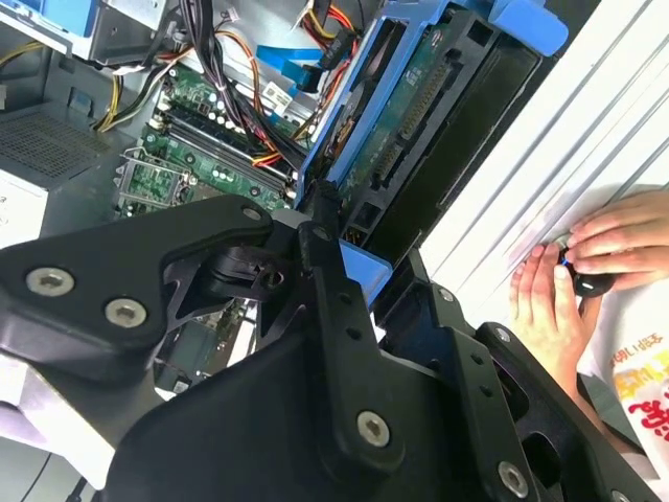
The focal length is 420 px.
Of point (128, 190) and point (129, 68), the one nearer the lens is point (129, 68).
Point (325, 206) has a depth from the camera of 0.135 m.
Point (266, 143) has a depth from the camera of 0.397 m.
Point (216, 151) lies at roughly 0.424 m from the camera.
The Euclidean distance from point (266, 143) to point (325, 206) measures 0.283 m.
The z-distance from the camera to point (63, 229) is 0.364 m.
